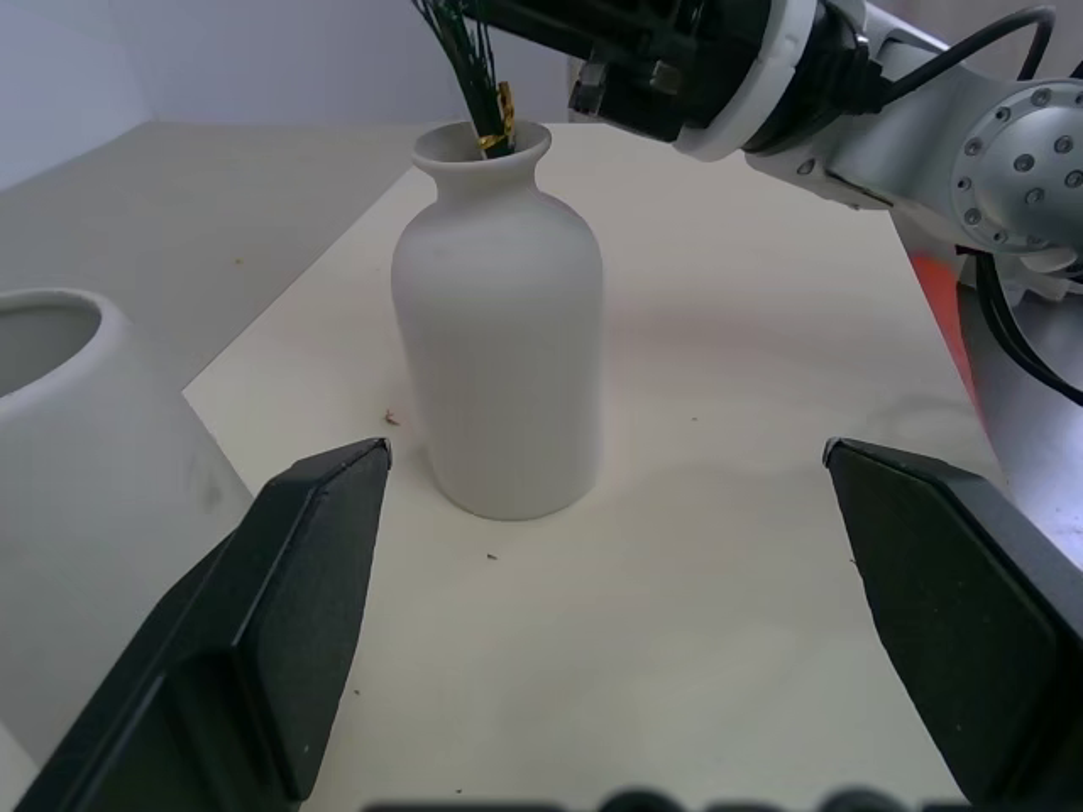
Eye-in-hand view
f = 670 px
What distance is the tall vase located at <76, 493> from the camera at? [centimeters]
12.5 centimeters
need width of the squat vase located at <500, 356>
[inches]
2.9 inches
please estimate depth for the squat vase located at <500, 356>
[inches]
8.8 inches
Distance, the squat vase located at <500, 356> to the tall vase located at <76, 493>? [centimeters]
12.8 centimeters
